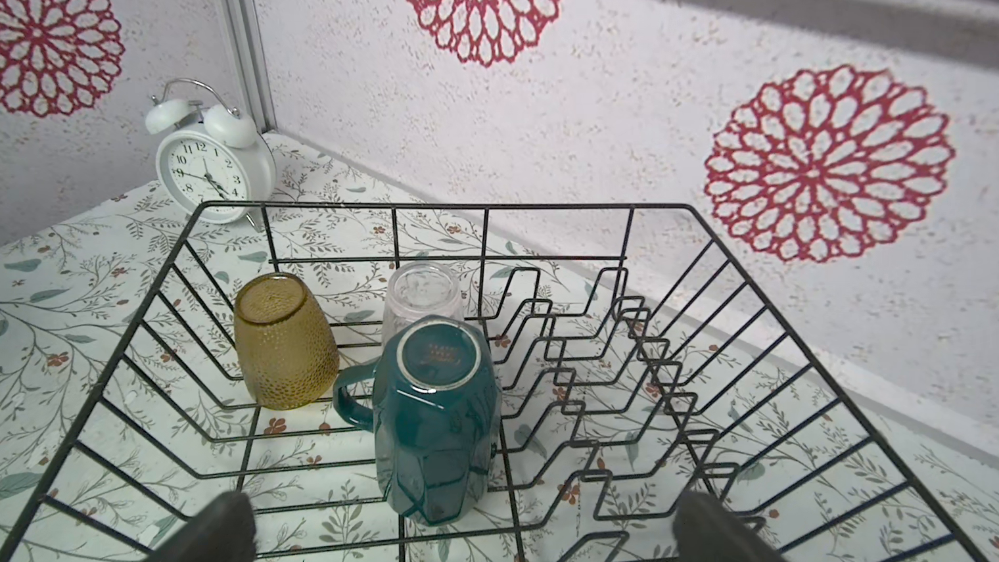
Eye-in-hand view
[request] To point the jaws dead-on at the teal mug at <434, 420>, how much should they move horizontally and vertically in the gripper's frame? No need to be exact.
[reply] Move the gripper 2 centimeters to the left and 9 centimeters down.
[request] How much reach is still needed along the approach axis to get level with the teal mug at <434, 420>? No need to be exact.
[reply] Still 12 centimeters.
